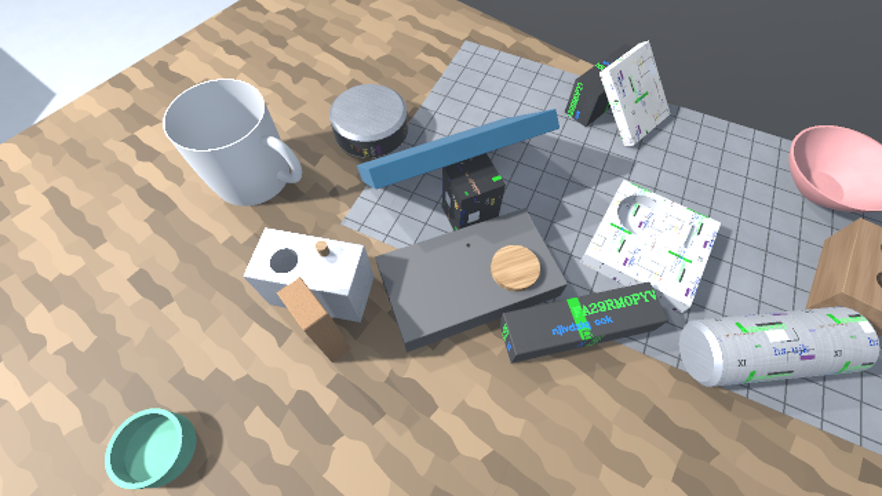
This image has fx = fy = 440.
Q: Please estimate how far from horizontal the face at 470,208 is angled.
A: 90 degrees
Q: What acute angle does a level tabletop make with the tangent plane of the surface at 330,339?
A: 90 degrees
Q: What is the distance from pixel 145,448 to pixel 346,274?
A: 207 mm
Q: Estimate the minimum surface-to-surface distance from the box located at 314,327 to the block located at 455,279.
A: 45 mm
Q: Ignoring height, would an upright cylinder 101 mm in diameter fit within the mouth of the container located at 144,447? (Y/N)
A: N
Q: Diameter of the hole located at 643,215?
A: 50 mm
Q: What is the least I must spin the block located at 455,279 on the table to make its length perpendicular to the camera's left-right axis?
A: 69 degrees
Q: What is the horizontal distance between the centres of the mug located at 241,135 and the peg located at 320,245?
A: 168 mm
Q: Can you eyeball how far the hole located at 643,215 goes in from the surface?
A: 14 mm
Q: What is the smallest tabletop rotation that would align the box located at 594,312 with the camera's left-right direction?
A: 13 degrees
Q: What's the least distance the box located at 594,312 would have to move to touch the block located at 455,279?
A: 4 mm
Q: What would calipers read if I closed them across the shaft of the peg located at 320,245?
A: 9 mm
